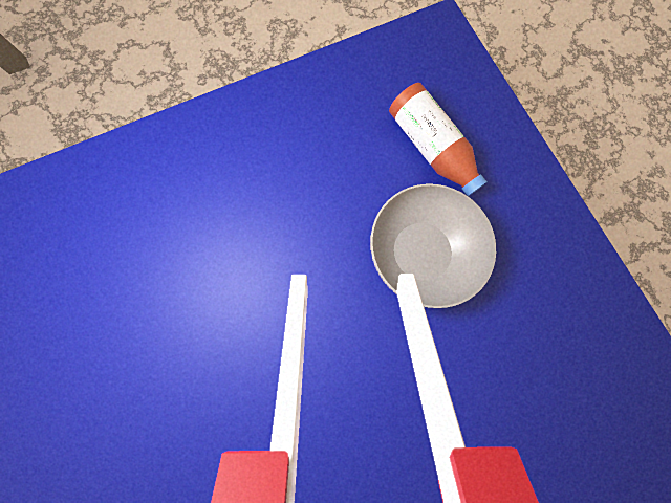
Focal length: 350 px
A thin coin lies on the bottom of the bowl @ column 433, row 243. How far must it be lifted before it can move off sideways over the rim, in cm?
about 4.7 centimeters
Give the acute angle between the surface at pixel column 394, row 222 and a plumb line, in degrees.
about 52 deg
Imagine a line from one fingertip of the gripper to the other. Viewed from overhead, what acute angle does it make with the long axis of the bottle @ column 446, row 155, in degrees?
about 56 deg
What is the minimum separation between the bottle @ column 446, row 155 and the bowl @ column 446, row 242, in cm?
about 1.8 centimeters
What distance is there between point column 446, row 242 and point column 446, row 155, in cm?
about 11.6 centimeters
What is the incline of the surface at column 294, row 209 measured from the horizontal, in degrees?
about 0 deg
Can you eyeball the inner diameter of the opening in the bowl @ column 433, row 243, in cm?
about 15.2 centimeters
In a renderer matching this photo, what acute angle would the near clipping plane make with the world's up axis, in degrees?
about 78 deg
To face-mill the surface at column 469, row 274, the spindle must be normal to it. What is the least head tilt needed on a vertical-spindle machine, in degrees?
about 47 deg
